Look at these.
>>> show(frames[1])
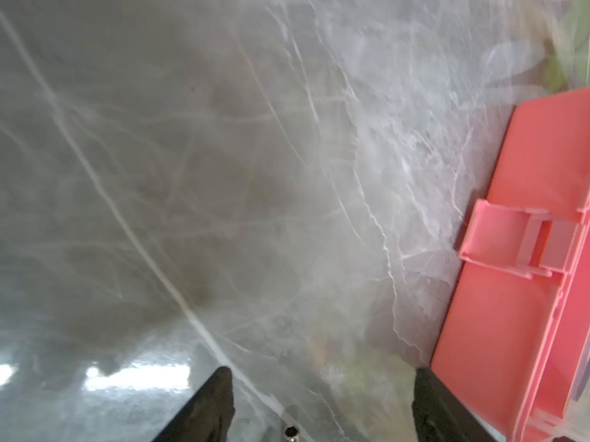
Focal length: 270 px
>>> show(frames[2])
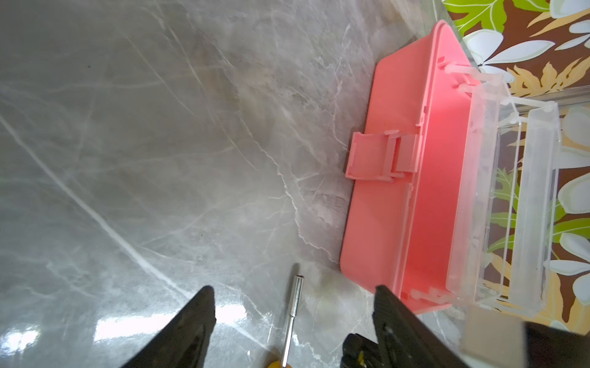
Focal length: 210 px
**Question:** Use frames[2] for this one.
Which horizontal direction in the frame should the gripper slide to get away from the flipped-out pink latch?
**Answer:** left

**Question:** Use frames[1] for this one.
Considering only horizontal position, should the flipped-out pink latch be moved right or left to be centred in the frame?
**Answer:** left

